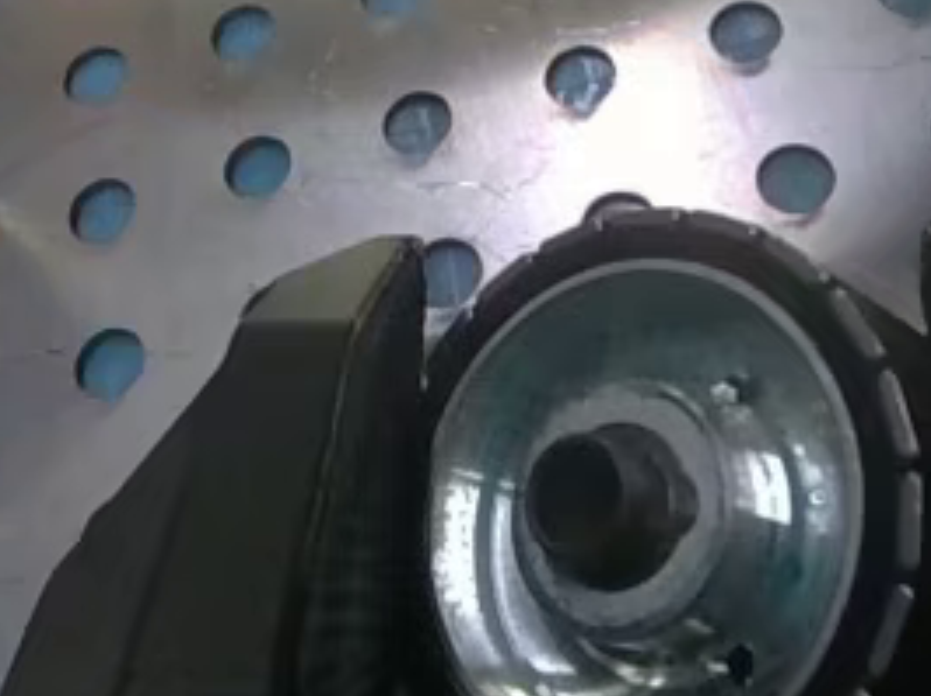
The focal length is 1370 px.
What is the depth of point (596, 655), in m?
0.09
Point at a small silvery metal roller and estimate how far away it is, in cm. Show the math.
Position in the image: (666, 519)
Endpoints: (428, 533), (918, 533)
Size in the image = 918 - 428 = 490 px
Physical size: about 3.4 cm
Distance = focal length * physical size / size in the image = 1370 * 3.4 / 490 = 9.5 cm
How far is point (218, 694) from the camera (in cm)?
6.1
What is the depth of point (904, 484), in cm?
8.7
